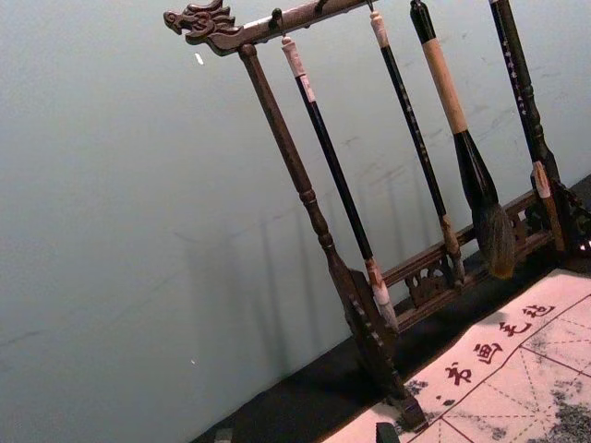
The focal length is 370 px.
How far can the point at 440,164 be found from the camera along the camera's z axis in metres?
0.422

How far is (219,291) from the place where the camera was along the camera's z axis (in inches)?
13.68

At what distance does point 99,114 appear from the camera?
306 millimetres

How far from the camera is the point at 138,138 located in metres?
0.317

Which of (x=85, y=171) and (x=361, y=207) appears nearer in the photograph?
(x=85, y=171)

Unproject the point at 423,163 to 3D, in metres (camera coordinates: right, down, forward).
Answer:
(0.103, -0.043, 0.297)

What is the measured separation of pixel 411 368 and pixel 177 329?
210 millimetres

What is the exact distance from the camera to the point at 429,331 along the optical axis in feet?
1.052

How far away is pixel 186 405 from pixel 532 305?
325 mm

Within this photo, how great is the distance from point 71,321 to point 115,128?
6.74 inches

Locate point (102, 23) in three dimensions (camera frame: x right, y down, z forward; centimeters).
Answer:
(-16.4, -16.2, 30.4)

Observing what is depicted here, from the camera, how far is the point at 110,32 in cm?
30.6

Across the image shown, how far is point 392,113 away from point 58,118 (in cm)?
31.8

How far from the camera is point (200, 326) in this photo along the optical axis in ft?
1.129

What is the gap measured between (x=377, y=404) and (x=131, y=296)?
0.227m

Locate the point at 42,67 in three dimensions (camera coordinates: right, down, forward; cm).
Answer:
(-20.6, -12.0, 29.3)

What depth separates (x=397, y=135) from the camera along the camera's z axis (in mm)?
399

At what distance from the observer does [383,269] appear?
39.7 centimetres

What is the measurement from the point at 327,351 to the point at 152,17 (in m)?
0.358

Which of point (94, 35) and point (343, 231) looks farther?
point (343, 231)
